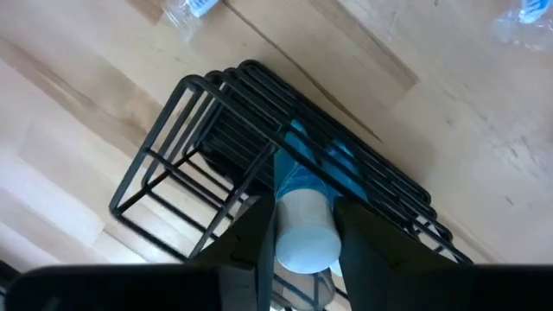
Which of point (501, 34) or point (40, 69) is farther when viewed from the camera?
point (40, 69)

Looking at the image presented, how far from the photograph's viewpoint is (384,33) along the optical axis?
15.8 cm

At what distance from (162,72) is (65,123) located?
9.6 centimetres

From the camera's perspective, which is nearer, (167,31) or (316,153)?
(316,153)

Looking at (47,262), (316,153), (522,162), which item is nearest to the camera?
(316,153)

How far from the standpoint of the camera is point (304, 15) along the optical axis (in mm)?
160

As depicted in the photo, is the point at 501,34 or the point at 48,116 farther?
the point at 48,116

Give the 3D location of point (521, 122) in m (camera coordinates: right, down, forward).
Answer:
(0.144, -0.021, 0.165)

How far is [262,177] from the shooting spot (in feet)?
0.660

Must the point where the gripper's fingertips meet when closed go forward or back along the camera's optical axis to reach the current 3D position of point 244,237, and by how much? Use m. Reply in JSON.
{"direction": "back", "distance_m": 0.039}

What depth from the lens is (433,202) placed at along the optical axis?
0.193 metres

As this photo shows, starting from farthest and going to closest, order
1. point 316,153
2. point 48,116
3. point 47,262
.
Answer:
point 47,262 → point 48,116 → point 316,153

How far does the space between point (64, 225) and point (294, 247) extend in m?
0.269

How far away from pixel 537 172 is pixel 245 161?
0.620ft

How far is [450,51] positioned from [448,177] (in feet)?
0.263

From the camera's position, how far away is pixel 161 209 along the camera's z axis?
23.3cm

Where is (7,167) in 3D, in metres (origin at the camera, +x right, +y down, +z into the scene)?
(-0.234, 0.008, 0.239)

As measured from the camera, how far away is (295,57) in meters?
0.170

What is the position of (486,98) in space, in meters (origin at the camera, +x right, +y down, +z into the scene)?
(0.122, -0.035, 0.163)

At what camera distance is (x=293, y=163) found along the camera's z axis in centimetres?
11.5

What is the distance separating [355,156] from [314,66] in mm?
61

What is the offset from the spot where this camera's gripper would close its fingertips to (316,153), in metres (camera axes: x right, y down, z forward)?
(0.007, -0.021, 0.015)

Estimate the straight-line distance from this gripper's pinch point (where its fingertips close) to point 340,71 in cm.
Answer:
9.7

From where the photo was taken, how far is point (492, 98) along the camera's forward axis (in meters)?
0.162

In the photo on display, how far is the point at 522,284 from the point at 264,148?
158 mm

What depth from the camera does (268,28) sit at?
0.545ft

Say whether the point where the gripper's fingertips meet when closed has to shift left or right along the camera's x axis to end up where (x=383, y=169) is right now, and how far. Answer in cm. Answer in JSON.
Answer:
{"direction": "right", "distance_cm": 5.6}
